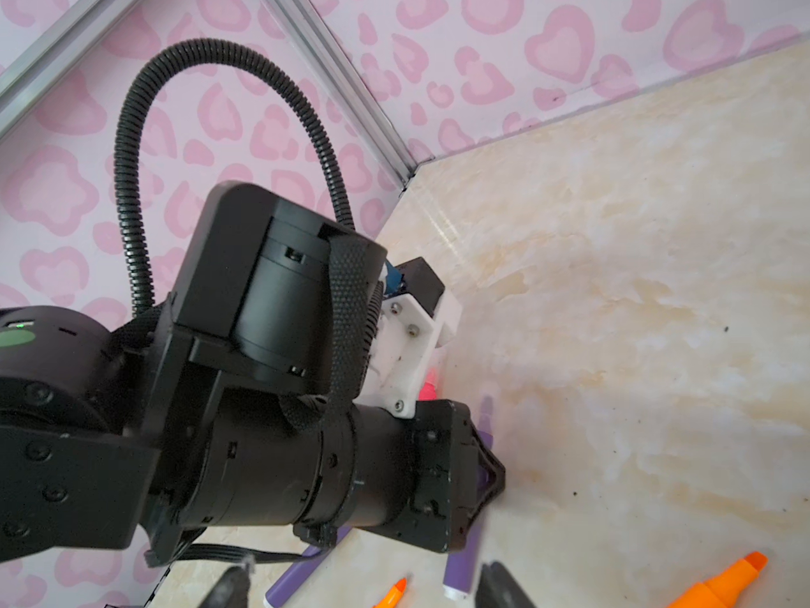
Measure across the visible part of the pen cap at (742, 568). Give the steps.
Real size ≈ 2.6 cm
Edge pixels: (716, 597), (758, 552)
Apparent size = sqrt((758 - 716)^2 + (597 - 552)^2) = 62 px
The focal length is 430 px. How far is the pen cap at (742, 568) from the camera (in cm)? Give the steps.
Depth = focal length * real size / apparent size = 430 * 2.6 / 62 = 18.0 cm
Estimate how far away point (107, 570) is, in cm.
53.8
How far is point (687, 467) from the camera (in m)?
0.224
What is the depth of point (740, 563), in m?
0.185
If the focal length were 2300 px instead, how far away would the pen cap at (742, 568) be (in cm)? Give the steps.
Depth = focal length * real size / apparent size = 2300 * 2.6 / 62 = 96.5 cm
